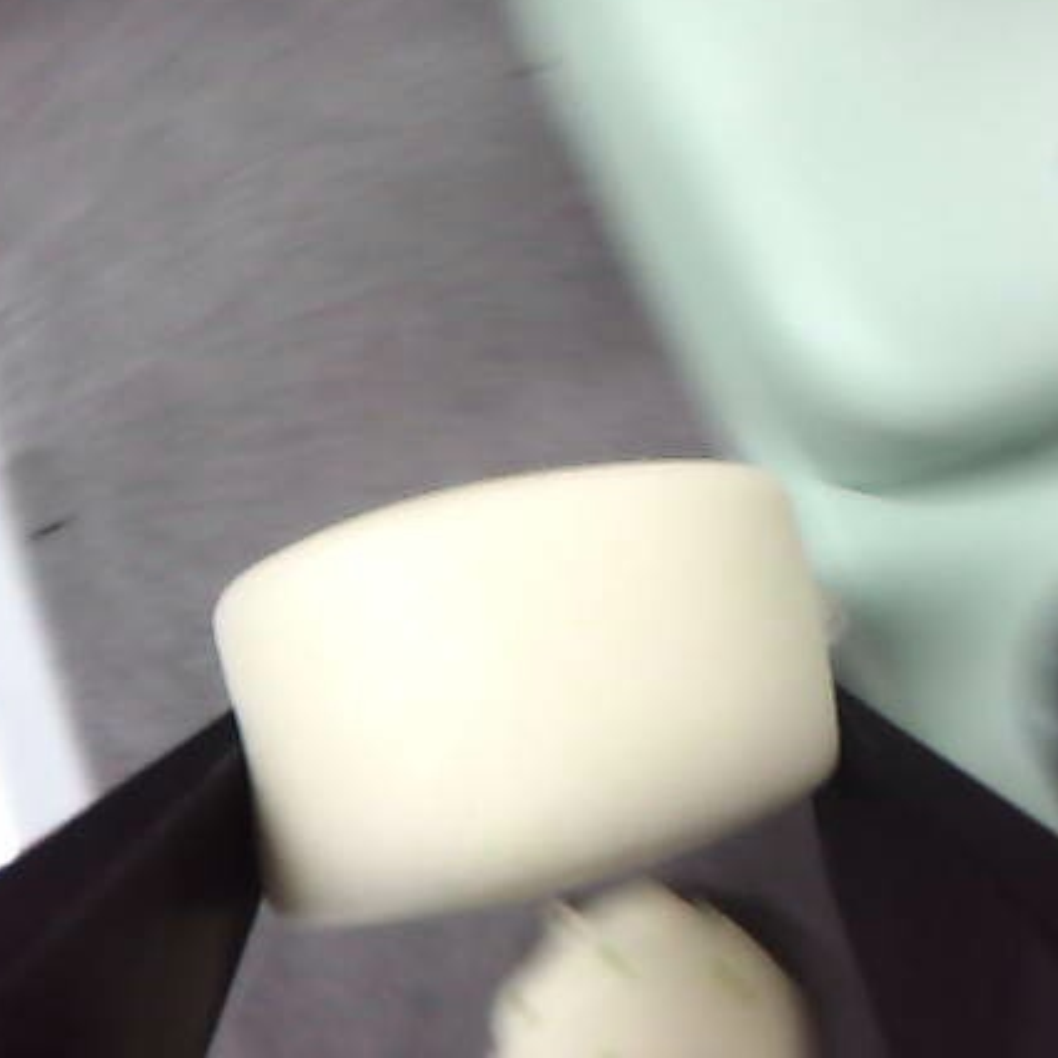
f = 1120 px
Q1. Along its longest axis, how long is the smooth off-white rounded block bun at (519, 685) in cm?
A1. 5.3

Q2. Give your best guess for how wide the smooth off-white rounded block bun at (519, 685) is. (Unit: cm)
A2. 3.3

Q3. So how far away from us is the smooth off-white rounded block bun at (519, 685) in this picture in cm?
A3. 8.8

